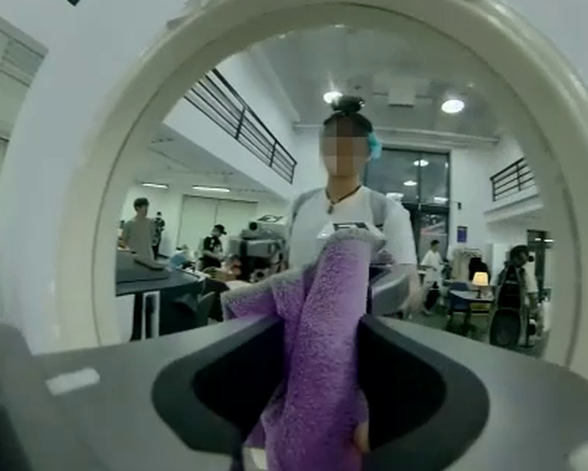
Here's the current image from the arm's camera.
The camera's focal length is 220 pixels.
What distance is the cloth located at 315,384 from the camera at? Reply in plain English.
Roughly 9.2 cm from the viewpoint.
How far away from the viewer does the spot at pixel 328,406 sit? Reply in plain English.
The camera is 8.8 cm from the spot at pixel 328,406.
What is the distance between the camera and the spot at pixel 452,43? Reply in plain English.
The depth is 11.0 cm.
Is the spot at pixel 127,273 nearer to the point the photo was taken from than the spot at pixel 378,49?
yes
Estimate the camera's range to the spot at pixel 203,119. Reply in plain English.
The spot at pixel 203,119 sits about 297.7 cm away.
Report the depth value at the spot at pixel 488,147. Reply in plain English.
The spot at pixel 488,147 sits about 460.8 cm away.
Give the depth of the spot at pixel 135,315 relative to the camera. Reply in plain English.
I'd say 73.4 cm.
